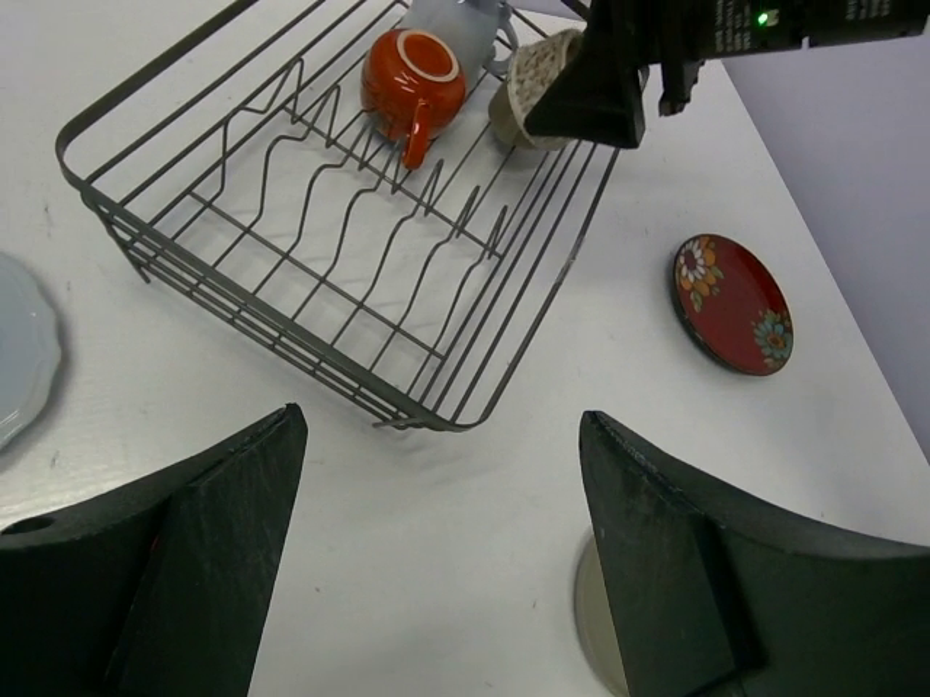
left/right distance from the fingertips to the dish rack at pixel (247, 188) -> 15.7 centimeters to the left
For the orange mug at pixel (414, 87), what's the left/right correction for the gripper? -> 3.5 centimeters to the left
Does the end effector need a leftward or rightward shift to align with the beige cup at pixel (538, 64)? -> right
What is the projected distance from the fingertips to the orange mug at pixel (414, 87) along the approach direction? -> 33.9 centimeters
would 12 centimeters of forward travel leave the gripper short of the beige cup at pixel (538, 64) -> yes
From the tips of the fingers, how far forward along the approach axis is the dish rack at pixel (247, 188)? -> 27.7 centimeters
